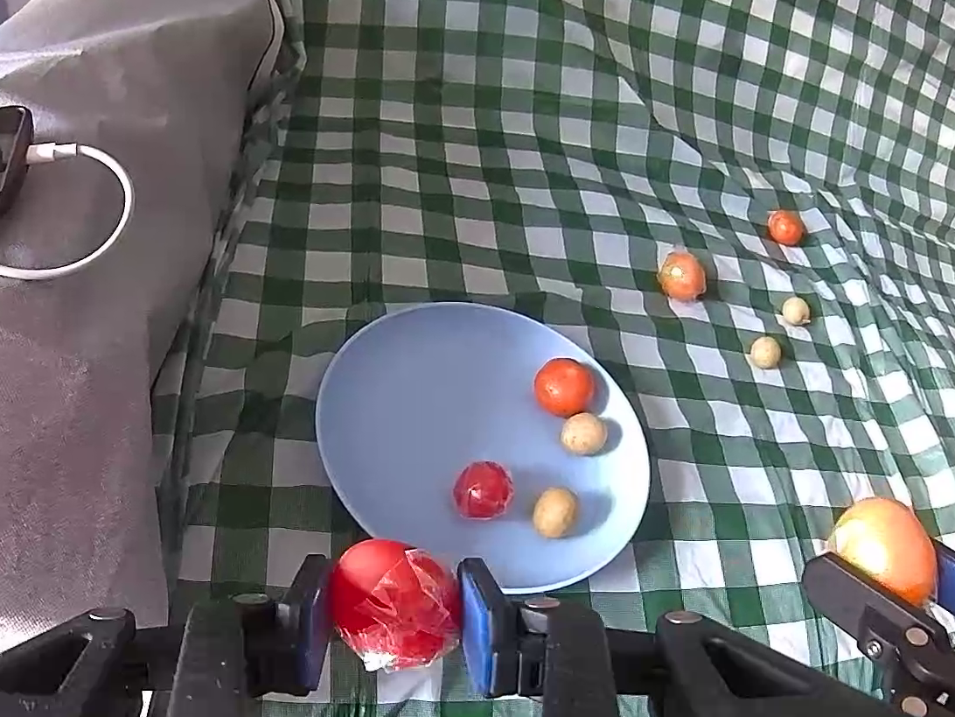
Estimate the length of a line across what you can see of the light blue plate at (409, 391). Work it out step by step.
Actual size ≈ 19.8 cm
Edge pixels: (324, 373), (646, 509)
Size in pixels = √((646 − 324)² + (509 − 373)²) = 350 px
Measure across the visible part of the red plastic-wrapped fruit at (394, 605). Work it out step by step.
Actual size ≈ 2.7 cm
Edge pixels: (394, 541), (394, 670)
Size in pixels = 670 − 541 = 129 px
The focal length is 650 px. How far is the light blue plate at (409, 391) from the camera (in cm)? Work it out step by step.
Distance = focal length × actual size / size in pixels = 650 × 19.8 / 350 = 36.8 cm
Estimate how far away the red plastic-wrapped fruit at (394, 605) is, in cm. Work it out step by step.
Distance = focal length × actual size / size in pixels = 650 × 2.7 / 129 = 13.6 cm
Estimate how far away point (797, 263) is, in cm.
57.0
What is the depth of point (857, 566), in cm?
15.3
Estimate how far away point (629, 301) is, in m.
0.49
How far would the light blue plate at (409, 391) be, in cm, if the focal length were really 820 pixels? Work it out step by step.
Distance = focal length × actual size / size in pixels = 820 × 19.8 / 350 = 46.4 cm
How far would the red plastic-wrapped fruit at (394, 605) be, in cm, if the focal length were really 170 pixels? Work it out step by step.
Distance = focal length × actual size / size in pixels = 170 × 2.7 / 129 = 3.6 cm
